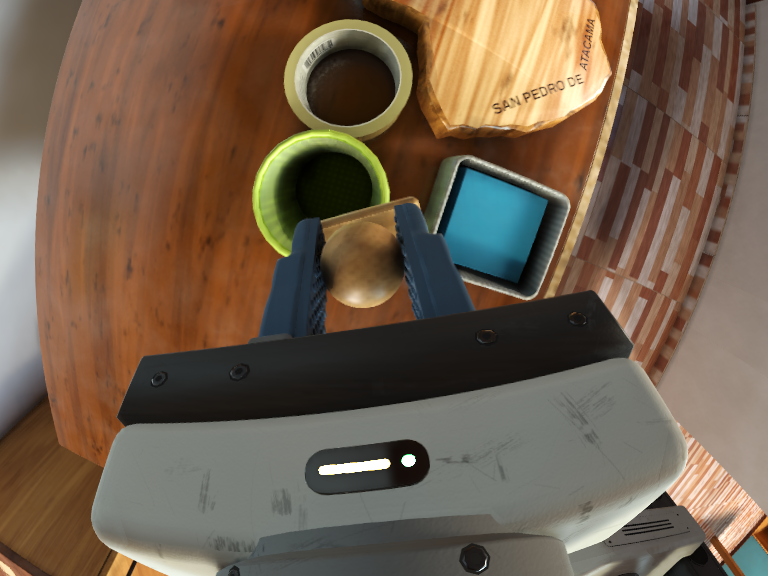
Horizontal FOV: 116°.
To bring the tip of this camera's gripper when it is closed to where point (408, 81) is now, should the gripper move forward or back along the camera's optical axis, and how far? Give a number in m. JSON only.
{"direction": "forward", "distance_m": 0.084}

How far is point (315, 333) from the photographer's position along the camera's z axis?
0.11m

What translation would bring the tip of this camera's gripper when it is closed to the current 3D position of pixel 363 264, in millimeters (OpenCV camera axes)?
(4, 17, -37)

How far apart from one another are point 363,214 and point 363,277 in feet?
0.21

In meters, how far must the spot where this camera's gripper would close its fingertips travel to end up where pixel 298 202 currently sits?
0.17

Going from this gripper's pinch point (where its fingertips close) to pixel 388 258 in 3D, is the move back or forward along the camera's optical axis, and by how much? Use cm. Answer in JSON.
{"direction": "back", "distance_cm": 3.4}

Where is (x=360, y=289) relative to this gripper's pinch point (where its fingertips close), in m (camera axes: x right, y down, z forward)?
(0.002, 0.025, -0.034)

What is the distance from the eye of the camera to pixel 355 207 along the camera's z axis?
1.042 feet

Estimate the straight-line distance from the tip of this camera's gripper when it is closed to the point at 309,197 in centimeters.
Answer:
16.9

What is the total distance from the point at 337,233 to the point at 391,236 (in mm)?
19

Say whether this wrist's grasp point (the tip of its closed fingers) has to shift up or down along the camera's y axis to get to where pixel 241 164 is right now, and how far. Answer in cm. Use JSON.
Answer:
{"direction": "up", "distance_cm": 8.4}

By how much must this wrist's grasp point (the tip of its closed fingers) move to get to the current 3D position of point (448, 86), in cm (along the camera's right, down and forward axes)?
(5.9, -12.8, 9.3)

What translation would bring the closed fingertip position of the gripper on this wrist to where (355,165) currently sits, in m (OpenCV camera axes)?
(-0.014, -0.079, 0.145)

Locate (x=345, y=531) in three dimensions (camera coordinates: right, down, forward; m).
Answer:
(-0.005, 0.031, 0.041)

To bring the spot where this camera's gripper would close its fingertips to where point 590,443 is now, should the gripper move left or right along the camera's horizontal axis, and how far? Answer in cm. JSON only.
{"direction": "right", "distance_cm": 4.3}

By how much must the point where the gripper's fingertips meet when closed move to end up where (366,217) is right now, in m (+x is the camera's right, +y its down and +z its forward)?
(0.002, -0.009, 0.017)

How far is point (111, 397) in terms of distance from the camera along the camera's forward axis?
1.224 ft

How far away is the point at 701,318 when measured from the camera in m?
1.10

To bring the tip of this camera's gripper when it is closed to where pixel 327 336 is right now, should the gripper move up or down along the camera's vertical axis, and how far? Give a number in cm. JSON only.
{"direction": "down", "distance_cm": 3.5}

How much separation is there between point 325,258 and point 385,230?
0.93 inches
